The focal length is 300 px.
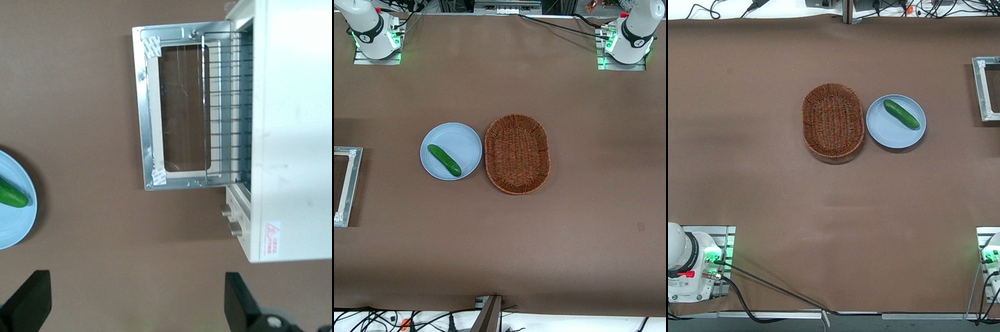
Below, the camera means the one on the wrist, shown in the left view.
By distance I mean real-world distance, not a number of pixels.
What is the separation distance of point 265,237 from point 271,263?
290mm

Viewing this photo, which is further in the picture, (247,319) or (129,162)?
(129,162)

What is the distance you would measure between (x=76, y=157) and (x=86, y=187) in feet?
0.217

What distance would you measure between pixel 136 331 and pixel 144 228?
0.270 metres

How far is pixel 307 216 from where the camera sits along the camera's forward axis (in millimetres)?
396

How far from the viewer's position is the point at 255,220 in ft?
1.299

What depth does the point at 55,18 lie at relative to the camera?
1.672ft

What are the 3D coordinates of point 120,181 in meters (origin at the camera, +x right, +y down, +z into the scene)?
(-0.092, 0.031, 0.590)

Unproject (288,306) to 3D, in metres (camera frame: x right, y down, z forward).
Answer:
(0.284, 0.326, 0.678)

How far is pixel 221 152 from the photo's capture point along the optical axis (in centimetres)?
54.5

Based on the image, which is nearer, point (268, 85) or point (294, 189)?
point (268, 85)

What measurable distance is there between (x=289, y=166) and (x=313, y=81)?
0.347 ft

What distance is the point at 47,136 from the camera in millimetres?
561

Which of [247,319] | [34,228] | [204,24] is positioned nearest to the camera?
[247,319]

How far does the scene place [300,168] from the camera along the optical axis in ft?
1.243

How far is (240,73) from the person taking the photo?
1.645 feet

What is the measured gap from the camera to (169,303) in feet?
2.192

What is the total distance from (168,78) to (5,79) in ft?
0.976

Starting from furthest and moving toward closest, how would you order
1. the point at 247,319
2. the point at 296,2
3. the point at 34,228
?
the point at 34,228 → the point at 296,2 → the point at 247,319

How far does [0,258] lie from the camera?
0.625 metres

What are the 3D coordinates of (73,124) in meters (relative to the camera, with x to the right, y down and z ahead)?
(-0.176, -0.078, 0.557)

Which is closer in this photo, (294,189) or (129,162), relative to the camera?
(294,189)

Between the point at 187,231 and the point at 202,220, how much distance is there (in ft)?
0.131
